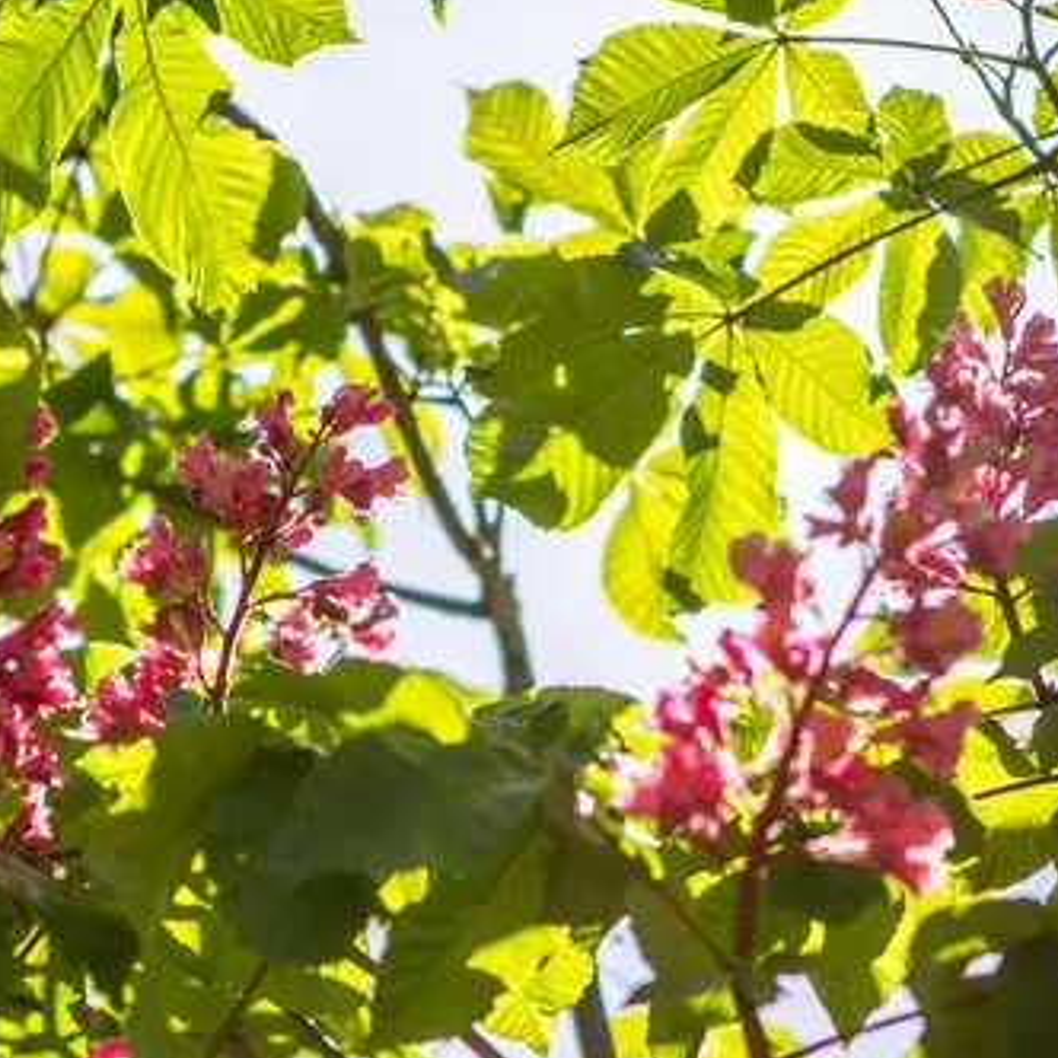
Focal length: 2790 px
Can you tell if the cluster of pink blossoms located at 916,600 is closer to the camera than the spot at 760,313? yep
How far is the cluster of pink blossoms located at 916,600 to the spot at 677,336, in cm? 28.3 cm
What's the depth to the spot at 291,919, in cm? 80.7 cm
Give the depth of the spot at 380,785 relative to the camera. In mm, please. 766 mm
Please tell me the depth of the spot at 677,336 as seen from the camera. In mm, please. 1115 mm
